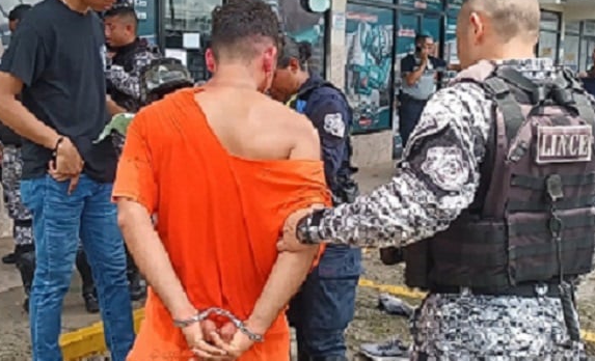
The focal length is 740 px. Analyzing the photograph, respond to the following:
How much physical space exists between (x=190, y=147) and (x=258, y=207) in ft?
0.73

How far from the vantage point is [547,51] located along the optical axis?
16.3 metres

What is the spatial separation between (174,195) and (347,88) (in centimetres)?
811

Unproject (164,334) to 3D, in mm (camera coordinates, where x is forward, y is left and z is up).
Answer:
(1899, 340, -393)

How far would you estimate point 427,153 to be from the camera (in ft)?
5.68

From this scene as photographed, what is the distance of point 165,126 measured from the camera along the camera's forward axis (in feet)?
6.00

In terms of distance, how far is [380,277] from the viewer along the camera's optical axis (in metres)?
5.48

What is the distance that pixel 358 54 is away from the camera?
998cm

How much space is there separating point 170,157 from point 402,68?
763 centimetres

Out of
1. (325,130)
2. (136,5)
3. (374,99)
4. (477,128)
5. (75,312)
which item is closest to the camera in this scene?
(477,128)

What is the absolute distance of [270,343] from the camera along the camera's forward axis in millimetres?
1931

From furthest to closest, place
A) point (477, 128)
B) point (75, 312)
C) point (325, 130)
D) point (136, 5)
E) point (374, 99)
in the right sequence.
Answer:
point (374, 99)
point (136, 5)
point (75, 312)
point (325, 130)
point (477, 128)

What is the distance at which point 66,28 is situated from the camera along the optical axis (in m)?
2.79

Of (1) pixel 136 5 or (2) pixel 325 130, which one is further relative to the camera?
(1) pixel 136 5

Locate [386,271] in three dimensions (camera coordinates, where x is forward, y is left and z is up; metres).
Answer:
(5.64, -0.67, -0.68)

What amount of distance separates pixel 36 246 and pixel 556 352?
192 centimetres

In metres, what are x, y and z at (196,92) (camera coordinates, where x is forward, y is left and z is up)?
(1.89, 0.26, 0.23)

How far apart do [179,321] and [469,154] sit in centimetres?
81

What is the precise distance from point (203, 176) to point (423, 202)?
528mm

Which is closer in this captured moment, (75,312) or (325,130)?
(325,130)

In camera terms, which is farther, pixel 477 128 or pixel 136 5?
pixel 136 5

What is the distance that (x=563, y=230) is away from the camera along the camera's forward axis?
191cm

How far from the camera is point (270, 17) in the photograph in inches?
75.5
